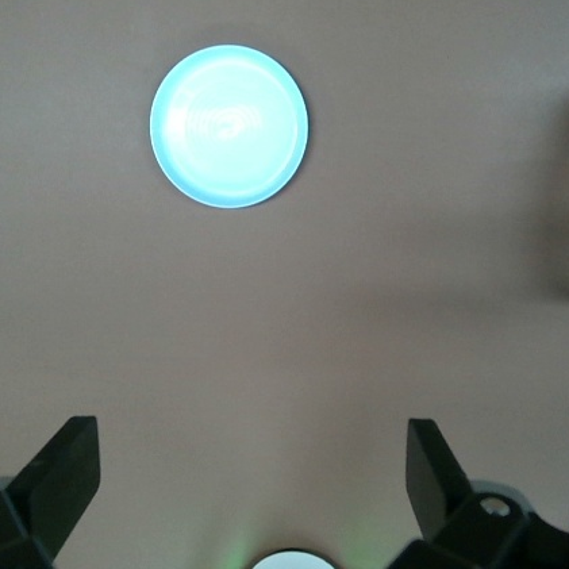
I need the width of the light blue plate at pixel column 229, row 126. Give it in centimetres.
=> Maybe 18.4 centimetres.
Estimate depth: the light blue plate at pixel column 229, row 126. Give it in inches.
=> It's roughly 24.2 inches from the lens.
